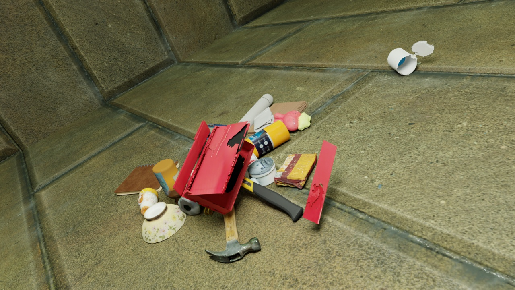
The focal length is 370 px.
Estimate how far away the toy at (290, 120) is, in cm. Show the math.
Edges: (274, 121), (310, 119)
Physical size across the view ≈ 12.9 cm
Apparent size = √((310 − 274)² + (121 − 119)²) = 36 px
Depth = focal length × physical size / apparent size = 370 × 12.9 / 36 = 132.6 cm
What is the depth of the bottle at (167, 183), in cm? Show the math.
Edges: (156, 163), (177, 201)
Physical size across the view ≈ 13.5 cm
Apparent size = √((177 − 156)² + (201 − 163)²) = 43 px
Depth = focal length × physical size / apparent size = 370 × 13.5 / 43 = 116.2 cm
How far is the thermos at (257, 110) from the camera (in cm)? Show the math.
Edges: (267, 93), (241, 122)
Physical size across the view ≈ 15.8 cm
Apparent size = √((267 − 241)² + (122 − 93)²) = 39 px
Depth = focal length × physical size / apparent size = 370 × 15.8 / 39 = 149.9 cm
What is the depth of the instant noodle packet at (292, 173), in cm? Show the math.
Edges: (275, 184), (316, 154)
Physical size across the view ≈ 14.5 cm
Apparent size = √((316 − 275)² + (184 − 154)²) = 51 px
Depth = focal length × physical size / apparent size = 370 × 14.5 / 51 = 105.2 cm
